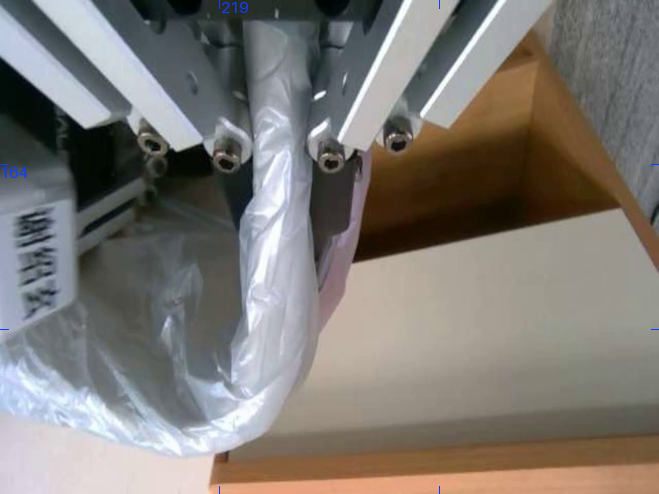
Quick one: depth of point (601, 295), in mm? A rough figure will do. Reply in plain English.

Roughly 257 millimetres from the viewpoint.

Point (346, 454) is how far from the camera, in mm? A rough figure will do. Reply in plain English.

I'd say 251 millimetres.

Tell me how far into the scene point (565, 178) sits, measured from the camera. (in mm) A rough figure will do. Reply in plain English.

Looks like 402 millimetres.

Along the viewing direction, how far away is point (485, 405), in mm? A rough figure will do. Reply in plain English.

The depth is 242 millimetres.

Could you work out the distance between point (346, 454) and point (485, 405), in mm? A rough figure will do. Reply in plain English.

Around 106 millimetres.

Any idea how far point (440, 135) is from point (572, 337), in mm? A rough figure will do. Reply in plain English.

Around 315 millimetres.

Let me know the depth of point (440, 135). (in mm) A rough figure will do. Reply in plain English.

I'd say 507 millimetres.

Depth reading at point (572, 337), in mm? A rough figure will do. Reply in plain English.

Maybe 248 millimetres.

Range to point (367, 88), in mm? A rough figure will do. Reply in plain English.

Its depth is about 73 millimetres.

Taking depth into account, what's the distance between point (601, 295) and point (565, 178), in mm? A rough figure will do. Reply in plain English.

approx 186 millimetres

